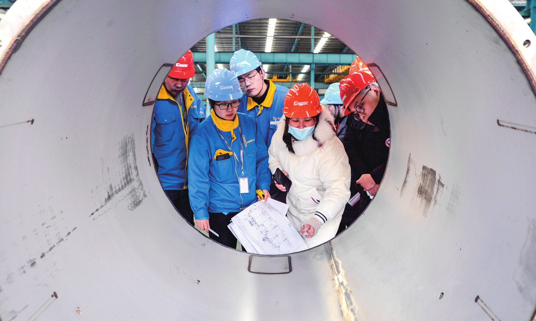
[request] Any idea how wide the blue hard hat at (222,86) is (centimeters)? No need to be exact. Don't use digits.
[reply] Twenty-one centimetres
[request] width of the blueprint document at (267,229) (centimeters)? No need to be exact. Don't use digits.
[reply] Thirty-five centimetres
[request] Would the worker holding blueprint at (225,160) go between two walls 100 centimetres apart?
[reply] Yep
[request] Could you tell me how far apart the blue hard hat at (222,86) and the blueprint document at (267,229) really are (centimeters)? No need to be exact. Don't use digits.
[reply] Ninety-five centimetres
